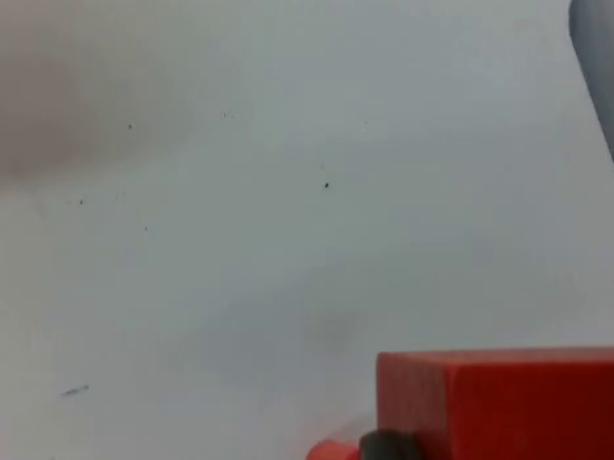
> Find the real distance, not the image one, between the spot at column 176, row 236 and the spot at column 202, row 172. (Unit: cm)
roughly 3.9cm
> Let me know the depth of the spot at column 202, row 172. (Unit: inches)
I'd estimate 17.1in.
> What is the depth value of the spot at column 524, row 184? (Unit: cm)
49.6cm from the camera.
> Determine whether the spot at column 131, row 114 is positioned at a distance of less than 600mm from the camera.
yep
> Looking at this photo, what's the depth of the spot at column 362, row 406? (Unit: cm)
It's 43.3cm away.
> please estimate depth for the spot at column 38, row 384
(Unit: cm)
Around 38.5cm.
